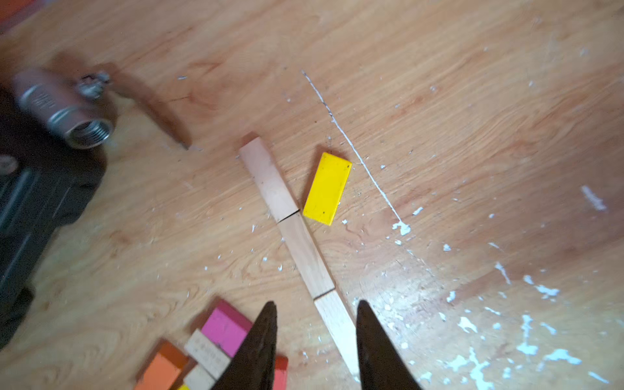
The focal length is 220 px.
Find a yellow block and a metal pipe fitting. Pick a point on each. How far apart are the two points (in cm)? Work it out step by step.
Yellow block: pixel (327, 187), depth ≈ 20.4 cm
Metal pipe fitting: pixel (63, 111), depth ≈ 18.6 cm
Gap in the image plane ≈ 23.4 cm
Depth gap = 20.4 - 18.6 = 1.8 cm
Total distance = sqrt(gap in the image plane^2 + depth gap^2) = sqrt(23.4^2 + 1.8^2) = 23.5 cm
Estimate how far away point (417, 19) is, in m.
0.207
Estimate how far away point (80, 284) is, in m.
0.237
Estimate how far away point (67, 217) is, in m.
0.213
